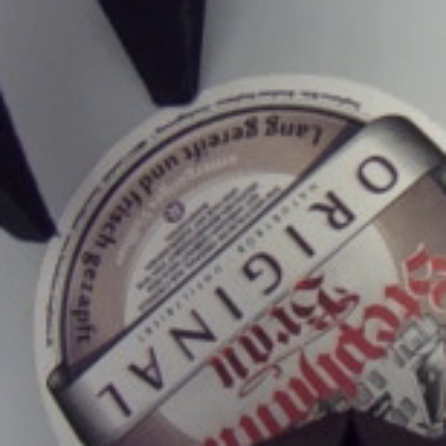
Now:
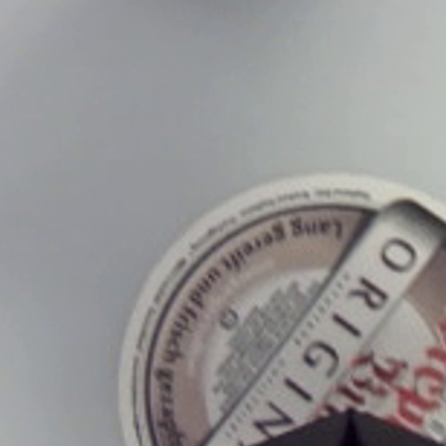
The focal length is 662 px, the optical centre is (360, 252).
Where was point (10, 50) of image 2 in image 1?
out of view
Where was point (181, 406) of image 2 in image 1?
out of view
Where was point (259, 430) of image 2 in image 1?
out of view
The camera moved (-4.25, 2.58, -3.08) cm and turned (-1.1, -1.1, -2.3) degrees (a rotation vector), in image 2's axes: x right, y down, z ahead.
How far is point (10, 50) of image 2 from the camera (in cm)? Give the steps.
Match in image 1: out of view, so can't triangulate
Depth ~ 18.7 cm
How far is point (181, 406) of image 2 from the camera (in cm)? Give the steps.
Match in image 1: out of view, so can't triangulate
Depth ~ 14.7 cm
